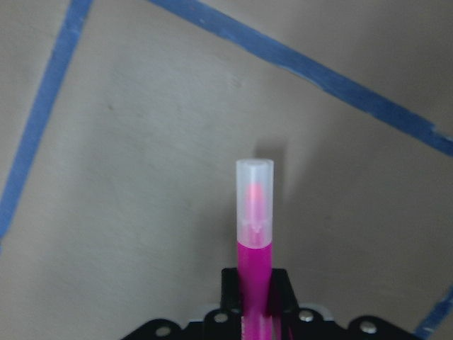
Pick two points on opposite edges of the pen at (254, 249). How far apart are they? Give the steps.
Actual size ~ 1.5 cm
Endpoints: (238, 249), (271, 249)
Apparent size = 271 - 238 = 33 px
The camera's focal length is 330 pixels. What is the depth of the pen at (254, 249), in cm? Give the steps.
Distance = focal length * actual size / apparent size = 330 * 1.5 / 33 = 15.0 cm
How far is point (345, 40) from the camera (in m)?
0.152
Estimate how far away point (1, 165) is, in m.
0.180
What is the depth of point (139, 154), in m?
0.173
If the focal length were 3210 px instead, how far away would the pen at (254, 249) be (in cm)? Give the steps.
Distance = focal length * actual size / apparent size = 3210 * 1.5 / 33 = 145.9 cm
